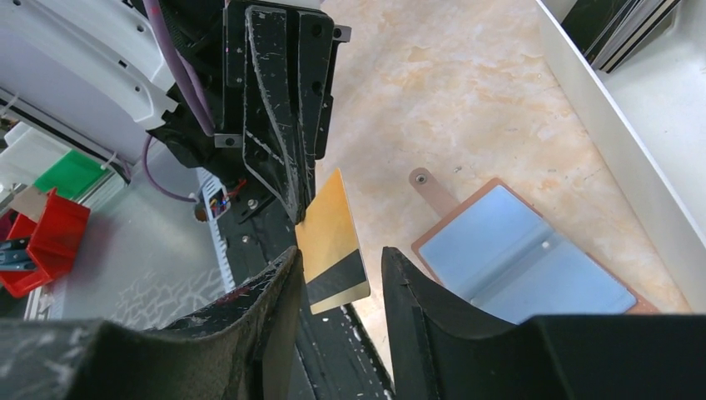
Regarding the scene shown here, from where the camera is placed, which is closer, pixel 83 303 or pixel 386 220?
pixel 386 220

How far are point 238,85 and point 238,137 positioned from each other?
0.127ft

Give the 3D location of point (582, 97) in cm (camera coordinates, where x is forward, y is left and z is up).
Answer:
(28.9, -18.6, 8.6)

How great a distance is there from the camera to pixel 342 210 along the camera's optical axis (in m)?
0.156

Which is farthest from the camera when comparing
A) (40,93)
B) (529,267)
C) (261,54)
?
(40,93)

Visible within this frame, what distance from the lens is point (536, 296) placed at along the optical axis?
0.877 ft

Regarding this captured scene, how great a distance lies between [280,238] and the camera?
44.2cm

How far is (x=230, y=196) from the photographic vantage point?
52.1cm

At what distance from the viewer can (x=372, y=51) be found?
21.00 inches

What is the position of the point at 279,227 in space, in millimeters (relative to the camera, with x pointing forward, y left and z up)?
(454, 93, -32)

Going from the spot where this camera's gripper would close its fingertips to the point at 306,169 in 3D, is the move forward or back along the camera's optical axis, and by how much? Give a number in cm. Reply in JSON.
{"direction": "forward", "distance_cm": 5.5}

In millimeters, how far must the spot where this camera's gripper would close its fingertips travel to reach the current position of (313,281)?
50

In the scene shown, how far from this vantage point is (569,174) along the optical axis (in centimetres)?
30.6

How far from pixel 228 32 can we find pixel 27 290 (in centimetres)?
75.2

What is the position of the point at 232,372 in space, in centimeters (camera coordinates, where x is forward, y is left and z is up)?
(5.5, 1.9, -2.6)

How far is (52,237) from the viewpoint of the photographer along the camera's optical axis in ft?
2.182

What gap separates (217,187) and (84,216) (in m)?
0.402

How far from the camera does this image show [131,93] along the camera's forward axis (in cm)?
39.0

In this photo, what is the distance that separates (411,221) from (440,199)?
0.036m

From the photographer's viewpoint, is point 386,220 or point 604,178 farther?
point 386,220

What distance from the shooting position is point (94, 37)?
34.8 centimetres

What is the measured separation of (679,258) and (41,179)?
1071 millimetres

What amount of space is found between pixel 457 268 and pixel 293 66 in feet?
0.682

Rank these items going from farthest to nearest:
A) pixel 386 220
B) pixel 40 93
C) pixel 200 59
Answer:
pixel 40 93 → pixel 386 220 → pixel 200 59

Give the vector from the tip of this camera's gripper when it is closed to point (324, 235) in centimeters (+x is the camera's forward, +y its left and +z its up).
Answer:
(2.6, 1.0, 0.5)

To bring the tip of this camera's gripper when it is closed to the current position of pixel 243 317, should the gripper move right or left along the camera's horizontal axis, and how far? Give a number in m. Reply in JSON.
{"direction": "left", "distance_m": 0.019}

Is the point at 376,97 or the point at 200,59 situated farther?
the point at 376,97
